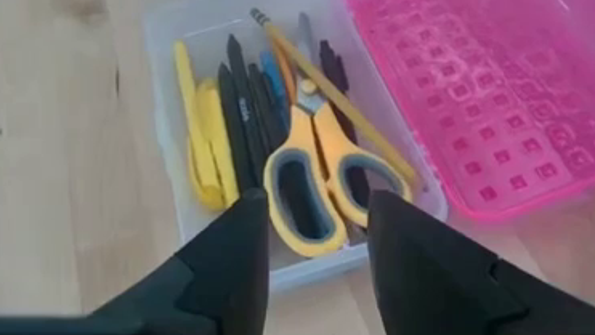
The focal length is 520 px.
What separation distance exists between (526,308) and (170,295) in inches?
1.69

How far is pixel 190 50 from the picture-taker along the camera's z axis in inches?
14.48

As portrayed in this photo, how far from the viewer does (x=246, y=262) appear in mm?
75

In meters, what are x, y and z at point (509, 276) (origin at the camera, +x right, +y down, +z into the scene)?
(0.028, 0.015, 0.073)

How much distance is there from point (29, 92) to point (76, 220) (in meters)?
0.123

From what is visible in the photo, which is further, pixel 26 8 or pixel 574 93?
pixel 26 8

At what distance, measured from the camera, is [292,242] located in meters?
0.277

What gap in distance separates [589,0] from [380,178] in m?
0.189

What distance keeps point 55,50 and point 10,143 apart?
8.7 cm

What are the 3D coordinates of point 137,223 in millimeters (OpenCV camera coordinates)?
(-95, 33, 309)

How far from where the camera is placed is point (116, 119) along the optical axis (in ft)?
1.155

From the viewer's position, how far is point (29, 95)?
372 millimetres

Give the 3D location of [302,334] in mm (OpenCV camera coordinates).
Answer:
(2, 83, 268)

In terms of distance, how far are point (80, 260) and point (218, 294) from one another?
0.867 ft

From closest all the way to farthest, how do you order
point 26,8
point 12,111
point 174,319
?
1. point 174,319
2. point 12,111
3. point 26,8

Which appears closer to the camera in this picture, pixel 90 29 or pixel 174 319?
pixel 174 319

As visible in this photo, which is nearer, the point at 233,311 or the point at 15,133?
the point at 233,311

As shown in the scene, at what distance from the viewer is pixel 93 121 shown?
0.353m

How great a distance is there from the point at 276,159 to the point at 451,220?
10.2 cm

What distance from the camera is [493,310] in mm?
64

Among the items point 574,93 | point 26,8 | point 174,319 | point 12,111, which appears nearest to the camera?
point 174,319

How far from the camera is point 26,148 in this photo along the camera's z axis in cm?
34.7

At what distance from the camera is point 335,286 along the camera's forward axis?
0.914ft
